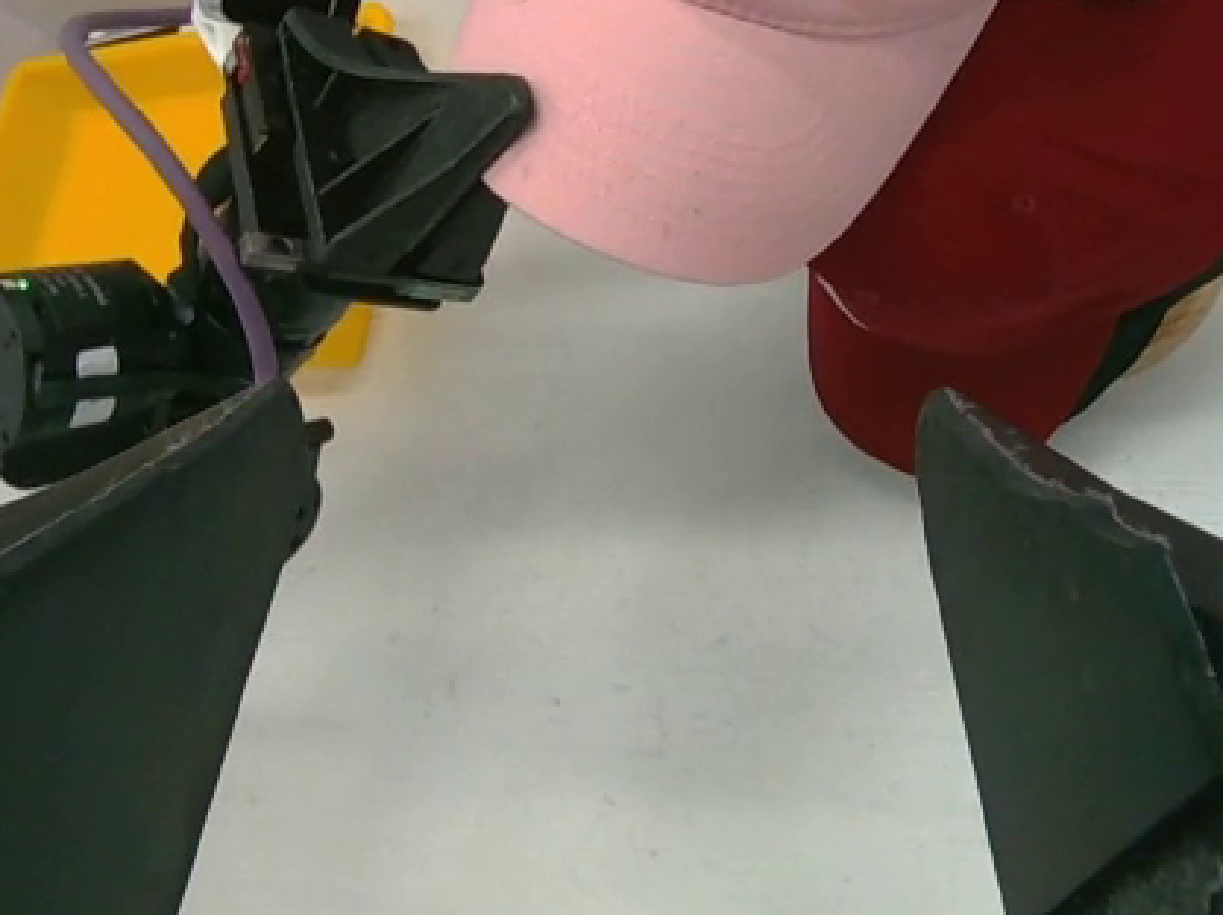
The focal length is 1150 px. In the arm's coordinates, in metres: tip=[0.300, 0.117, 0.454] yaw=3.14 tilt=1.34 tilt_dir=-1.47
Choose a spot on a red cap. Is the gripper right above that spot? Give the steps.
Red cap: at (1086, 177)
Spot straight below the gripper: (1051, 695)
Offset right in the image ≈ 0.057 m
Offset up in the image ≈ 0.135 m
Image right, in the arm's axes = (cos(yaw), sin(yaw)) = (cos(3.14), sin(3.14)) = (-1.000, 0.002)
Image up, in the arm's axes = (-sin(yaw), cos(yaw)) = (-0.002, -1.000)
Move = offset right × image right + offset up × image up = 0.057 × (-1.000, 0.002) + 0.135 × (-0.002, -1.000) = (-0.057, -0.135) m
Goal = tip + move = (0.300, 0.117) + (-0.057, -0.135) = (0.243, -0.018) m
Length of the move = √((-0.057)² + (-0.135)²) = 0.147 m
Lined up (within 0.02 m)? 0.147 ≥ 0.02, so no
